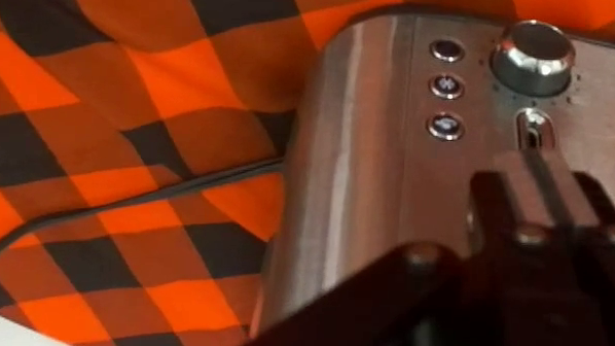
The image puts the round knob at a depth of 0.240m.
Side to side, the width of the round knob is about 0.024m.
